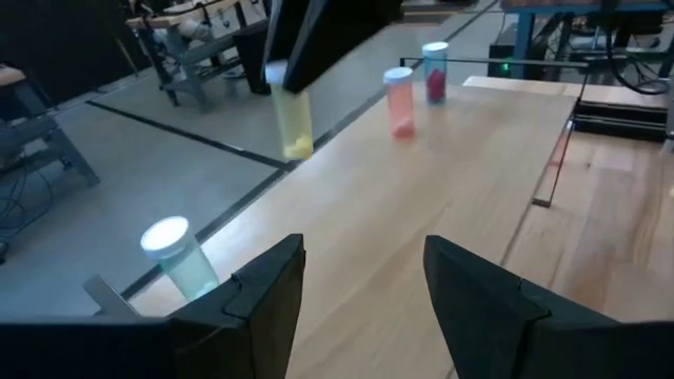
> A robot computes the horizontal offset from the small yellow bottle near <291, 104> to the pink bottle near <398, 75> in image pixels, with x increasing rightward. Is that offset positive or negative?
positive
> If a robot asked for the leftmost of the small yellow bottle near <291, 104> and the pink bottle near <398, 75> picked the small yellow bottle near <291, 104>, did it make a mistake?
no
